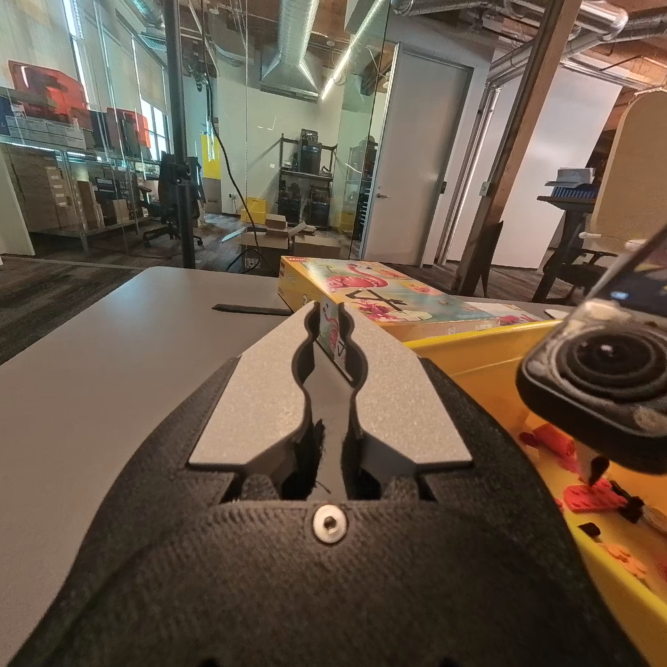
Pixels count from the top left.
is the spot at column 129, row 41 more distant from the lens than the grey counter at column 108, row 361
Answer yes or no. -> yes
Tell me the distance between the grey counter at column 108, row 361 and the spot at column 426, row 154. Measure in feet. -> 14.7 ft
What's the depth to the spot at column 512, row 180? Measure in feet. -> 8.8 ft
